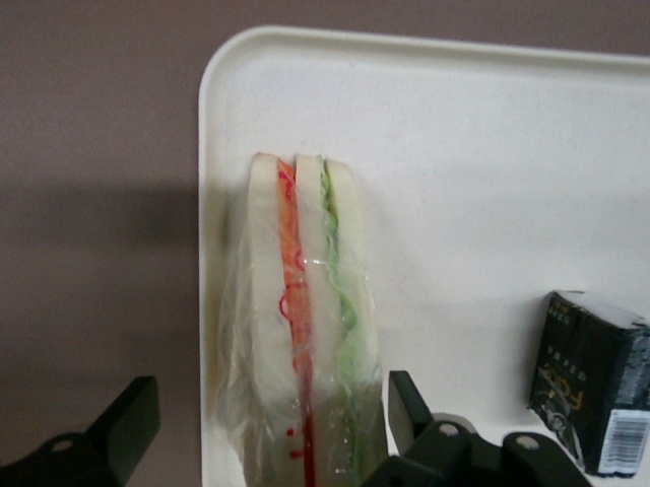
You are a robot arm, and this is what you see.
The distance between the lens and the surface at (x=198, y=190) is 20 cm.
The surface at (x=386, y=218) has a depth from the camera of 21 cm.
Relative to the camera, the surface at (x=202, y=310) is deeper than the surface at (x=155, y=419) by 7 cm.
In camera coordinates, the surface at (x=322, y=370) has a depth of 14 cm.
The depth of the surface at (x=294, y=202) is 17 cm.
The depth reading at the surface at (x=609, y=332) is 18 cm.
